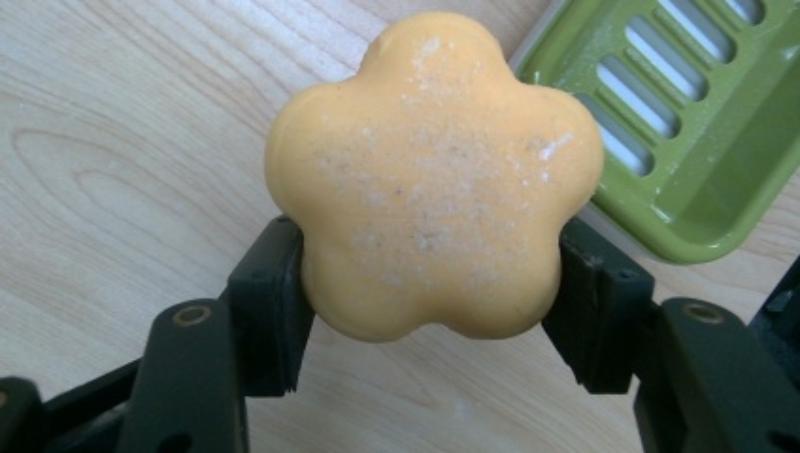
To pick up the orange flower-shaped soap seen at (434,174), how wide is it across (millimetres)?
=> About 60 mm, judging by the image.
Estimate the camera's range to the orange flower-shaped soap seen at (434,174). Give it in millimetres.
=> Somewhere near 70 mm.
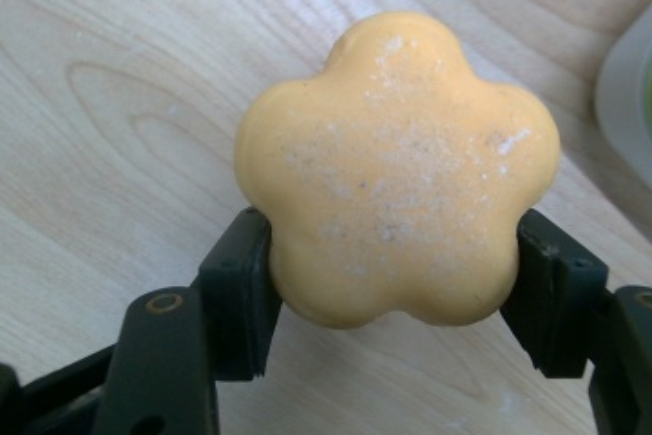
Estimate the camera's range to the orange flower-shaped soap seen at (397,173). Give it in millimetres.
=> Somewhere near 71 mm.
